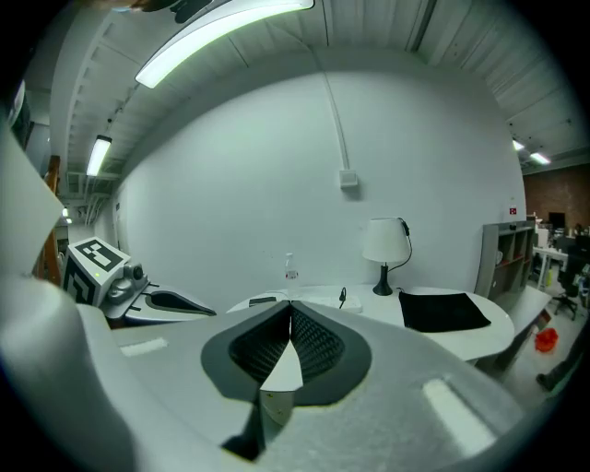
**Question:** The spot at <293, 109> — depth?
**Answer:** About 691 millimeters from the camera.

**Question:** How far is the spot at <359, 171> from where the picture was taken?
**Answer:** I'd say 654 millimeters.

**Question:** Which is nearest the camera out of the spot at <196, 163> and the spot at <350, 250>?
**Answer:** The spot at <350, 250>.

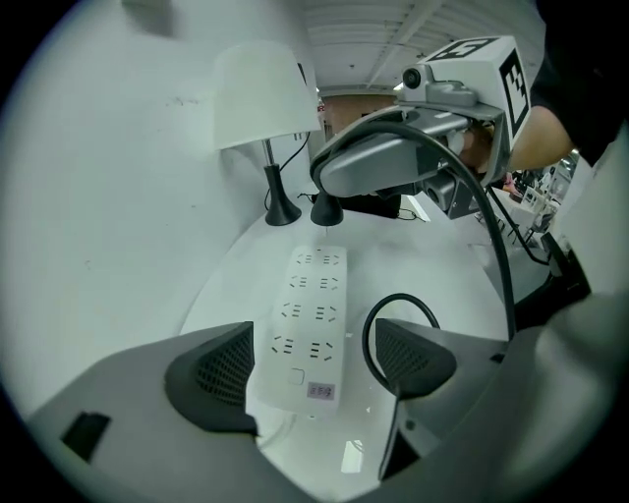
**Question:** The spot at <370, 262> — depth?
**Answer:** About 245 millimeters from the camera.

**Question:** How far is the spot at <233, 159> from where the picture was taken?
**Answer:** I'd say 290 millimeters.

**Question:** Which is nearest the camera out of the spot at <244, 290> and the spot at <322, 381>?
**Answer:** The spot at <322, 381>.

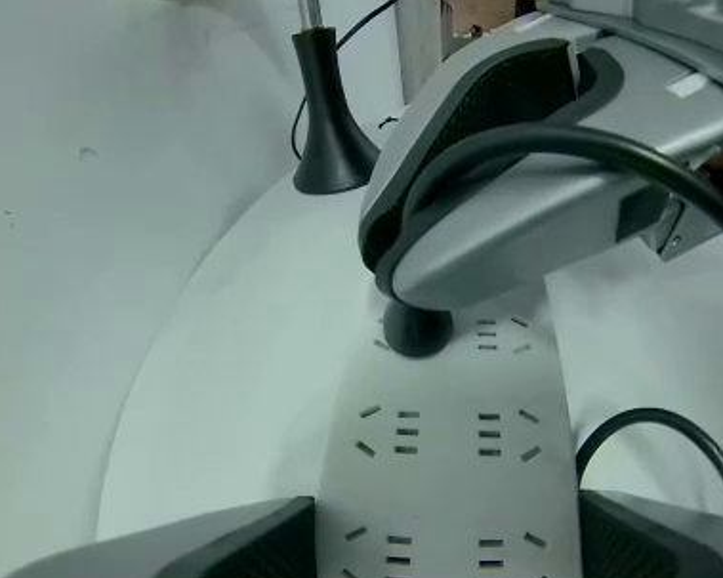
**Question:** The spot at <537, 535> — depth?
**Answer:** About 55 millimeters from the camera.

**Question:** How far is the spot at <319, 565> from where the picture was taken?
**Answer:** I'd say 59 millimeters.

**Question:** Which is nearest the camera out of the spot at <302, 216> and the spot at <638, 294>?
**Answer:** The spot at <638, 294>.

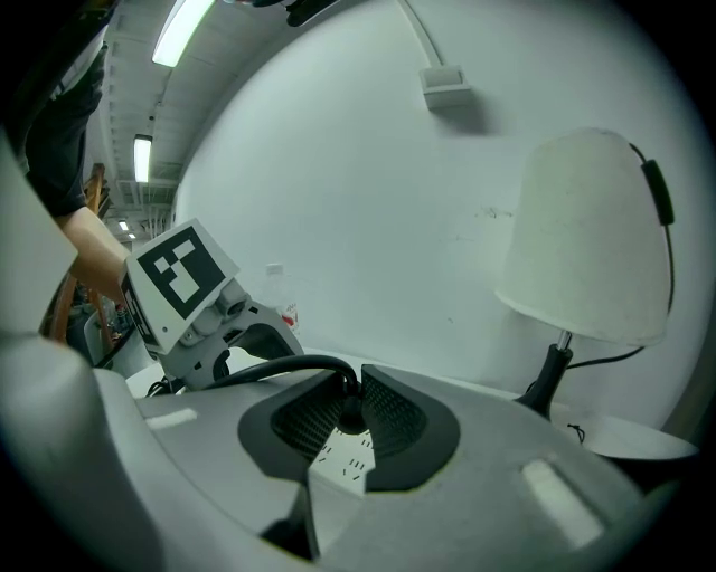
**Question:** The spot at <465, 306> — depth?
**Answer:** About 261 millimeters from the camera.

**Question:** How far is the spot at <358, 209> from where the picture was taken?
**Answer:** I'd say 331 millimeters.

**Question:** Which is nearest the camera out of the spot at <488, 311> and the spot at <330, 264>?
**Answer:** The spot at <488, 311>.

